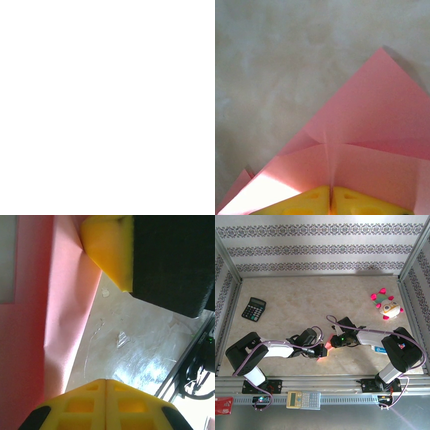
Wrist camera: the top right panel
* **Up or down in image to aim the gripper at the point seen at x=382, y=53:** up
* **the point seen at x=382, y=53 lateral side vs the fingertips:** right
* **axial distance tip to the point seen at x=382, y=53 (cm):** 1.2
